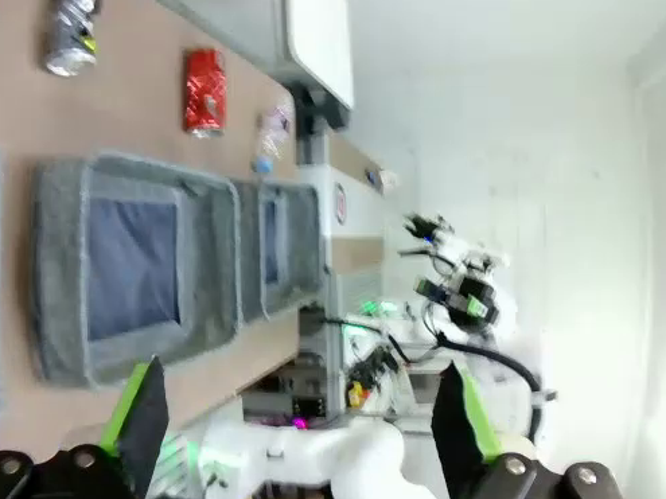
The depth of the red can is twenty-six inches.
Measured across, the red can comes to two inches.
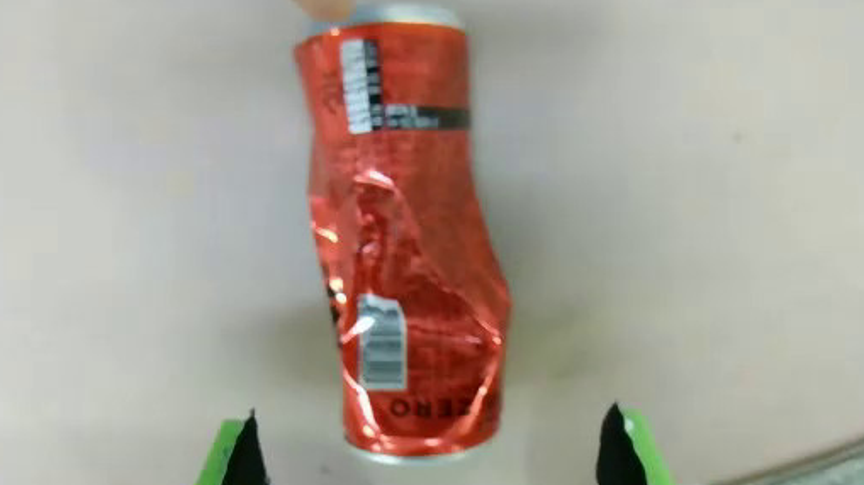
The depth of the crushed red can is six inches.
Measured across, the crushed red can comes to two inches.
